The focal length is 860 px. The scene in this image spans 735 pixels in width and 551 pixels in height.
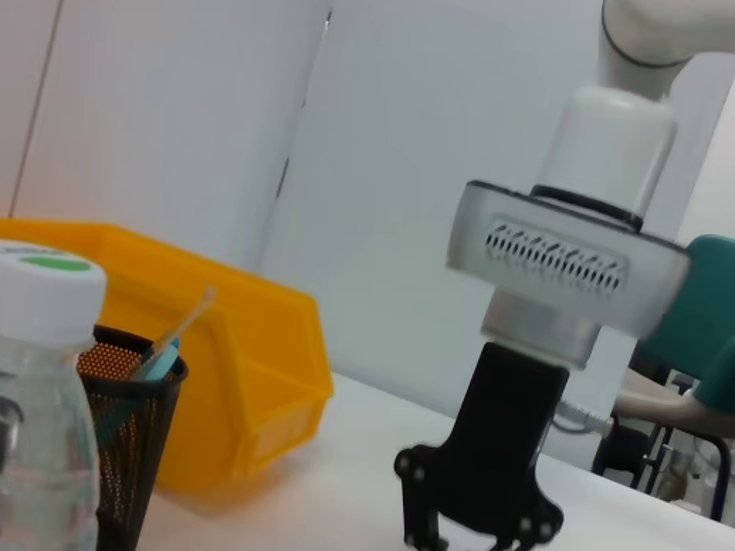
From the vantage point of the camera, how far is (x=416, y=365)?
91.4 cm

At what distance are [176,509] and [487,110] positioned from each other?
0.539 m

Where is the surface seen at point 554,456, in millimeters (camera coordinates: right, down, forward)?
(187, 182, 876)

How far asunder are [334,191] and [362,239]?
0.061m

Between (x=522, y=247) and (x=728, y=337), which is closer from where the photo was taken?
(x=522, y=247)

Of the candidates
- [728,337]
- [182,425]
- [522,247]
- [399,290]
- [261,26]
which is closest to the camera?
[522,247]

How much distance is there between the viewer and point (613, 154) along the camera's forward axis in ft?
1.364

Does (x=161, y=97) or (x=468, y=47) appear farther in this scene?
(x=468, y=47)

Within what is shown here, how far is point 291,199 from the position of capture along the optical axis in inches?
37.32

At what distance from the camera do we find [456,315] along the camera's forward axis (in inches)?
35.38

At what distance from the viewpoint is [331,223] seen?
0.935m

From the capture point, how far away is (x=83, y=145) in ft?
2.024

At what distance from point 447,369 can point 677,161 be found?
0.300 meters

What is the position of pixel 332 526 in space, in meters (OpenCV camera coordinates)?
(-0.022, 0.158, 0.540)

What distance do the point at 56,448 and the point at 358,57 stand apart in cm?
76.7

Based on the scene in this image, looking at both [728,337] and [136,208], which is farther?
[728,337]

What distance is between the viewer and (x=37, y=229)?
0.582m

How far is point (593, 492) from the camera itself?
778 mm

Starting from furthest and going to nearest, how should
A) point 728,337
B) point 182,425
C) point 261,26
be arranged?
point 728,337 → point 261,26 → point 182,425

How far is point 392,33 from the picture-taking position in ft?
2.974

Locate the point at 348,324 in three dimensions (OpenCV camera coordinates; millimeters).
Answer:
(-21, 53, 935)

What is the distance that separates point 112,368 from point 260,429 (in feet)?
0.329

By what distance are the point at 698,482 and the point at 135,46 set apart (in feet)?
6.848
